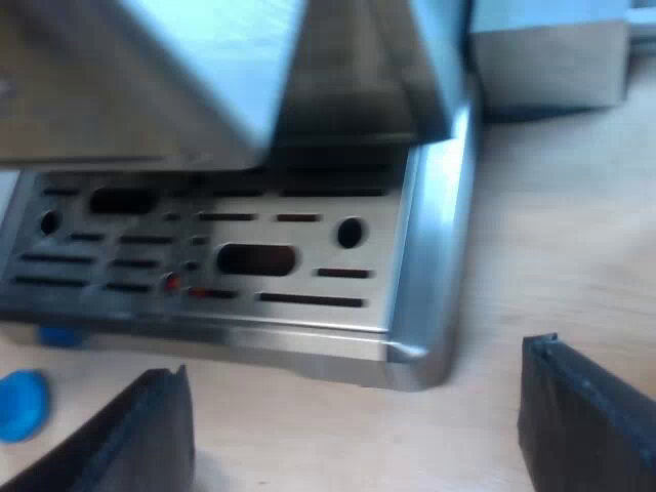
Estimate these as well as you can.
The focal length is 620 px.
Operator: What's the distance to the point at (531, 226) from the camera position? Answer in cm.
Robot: 37.0 cm
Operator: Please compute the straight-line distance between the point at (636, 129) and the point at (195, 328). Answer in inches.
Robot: 11.1 in
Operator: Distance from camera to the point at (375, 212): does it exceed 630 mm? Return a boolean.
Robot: False
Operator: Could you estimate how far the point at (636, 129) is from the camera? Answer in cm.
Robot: 36.8 cm
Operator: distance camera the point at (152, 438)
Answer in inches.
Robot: 3.7 in
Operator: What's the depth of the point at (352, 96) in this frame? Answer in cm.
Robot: 33.3 cm
